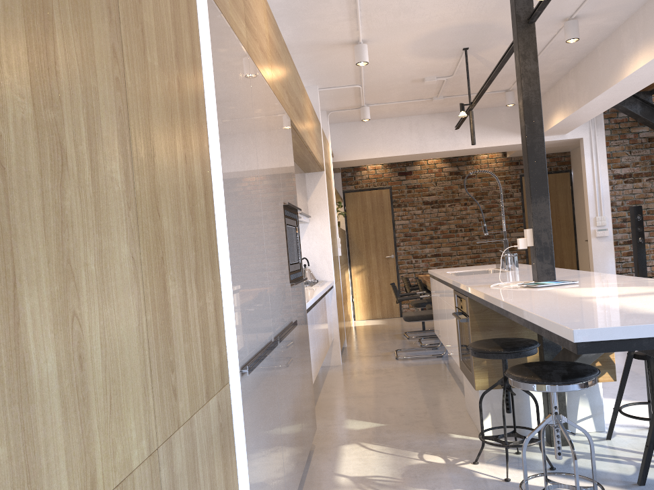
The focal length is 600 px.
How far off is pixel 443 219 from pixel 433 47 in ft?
15.4

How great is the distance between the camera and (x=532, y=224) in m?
3.27

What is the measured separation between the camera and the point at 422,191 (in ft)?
31.7

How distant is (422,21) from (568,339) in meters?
3.56

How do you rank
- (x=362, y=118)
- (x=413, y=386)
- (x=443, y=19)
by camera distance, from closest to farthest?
1. (x=443, y=19)
2. (x=413, y=386)
3. (x=362, y=118)

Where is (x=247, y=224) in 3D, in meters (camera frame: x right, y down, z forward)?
(-0.28, -0.07, 2.09)

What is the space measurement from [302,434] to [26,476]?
237 centimetres

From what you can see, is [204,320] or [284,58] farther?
[284,58]

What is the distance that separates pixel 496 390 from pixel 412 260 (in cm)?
624

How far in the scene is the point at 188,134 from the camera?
149cm

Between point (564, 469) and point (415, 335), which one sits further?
point (415, 335)

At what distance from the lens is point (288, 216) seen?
127 inches

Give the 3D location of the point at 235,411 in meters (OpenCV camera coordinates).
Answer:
(-0.26, 0.48, 1.70)

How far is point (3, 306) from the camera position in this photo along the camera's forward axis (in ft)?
2.27

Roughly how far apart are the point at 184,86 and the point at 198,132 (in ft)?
0.44

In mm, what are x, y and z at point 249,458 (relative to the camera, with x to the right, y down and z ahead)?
(-238, 654, 1817)

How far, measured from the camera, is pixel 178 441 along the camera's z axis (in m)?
1.22

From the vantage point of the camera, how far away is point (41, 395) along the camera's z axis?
2.47 feet

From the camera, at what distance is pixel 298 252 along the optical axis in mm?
3459

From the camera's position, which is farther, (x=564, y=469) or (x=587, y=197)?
(x=587, y=197)

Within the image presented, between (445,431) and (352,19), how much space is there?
9.76ft

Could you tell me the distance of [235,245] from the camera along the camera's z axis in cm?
189

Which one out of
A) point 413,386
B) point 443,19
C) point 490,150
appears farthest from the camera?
point 490,150
